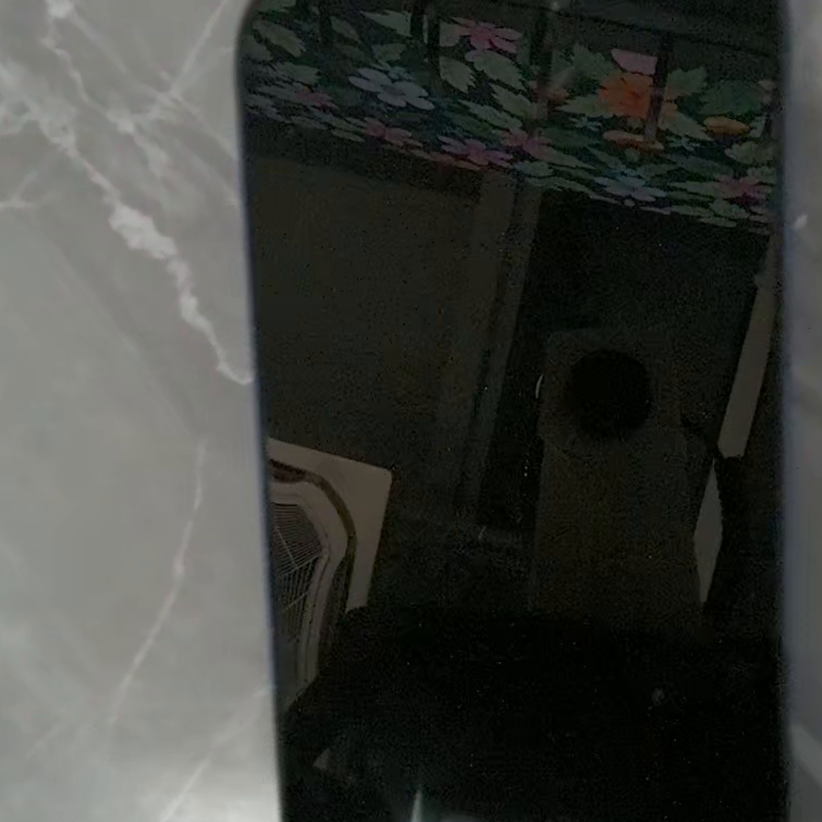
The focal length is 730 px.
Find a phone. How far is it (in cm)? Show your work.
Location: (517, 112)
Endpoints: (266, 537), (779, 509)
Apparent size = √((779 − 266)² + (537 − 509)²) = 514 px
True size ≈ 7.8 cm
Depth = focal length × true size / apparent size = 730 × 7.8 / 514 = 11.1 cm
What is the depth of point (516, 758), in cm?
11.1
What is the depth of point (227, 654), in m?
0.119
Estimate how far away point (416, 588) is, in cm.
11.2
